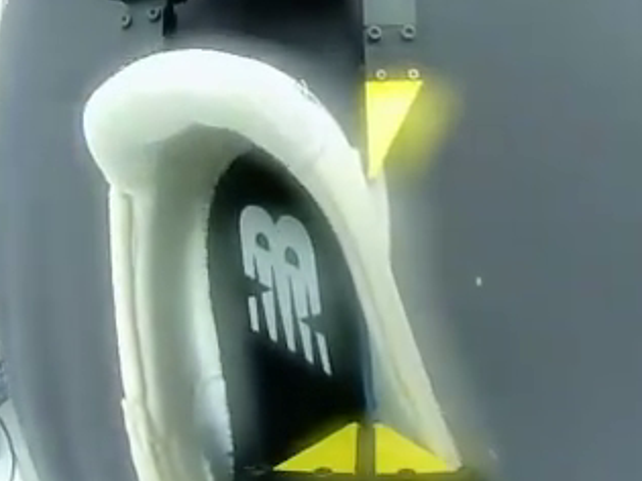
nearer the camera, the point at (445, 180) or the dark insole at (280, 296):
The dark insole at (280, 296).
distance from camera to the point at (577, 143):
177 millimetres.
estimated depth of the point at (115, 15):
199 millimetres.
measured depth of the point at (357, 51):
186 millimetres.
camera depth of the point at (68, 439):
196 millimetres.
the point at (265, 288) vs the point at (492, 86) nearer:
The point at (265, 288).
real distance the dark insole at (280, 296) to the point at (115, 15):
190 millimetres.
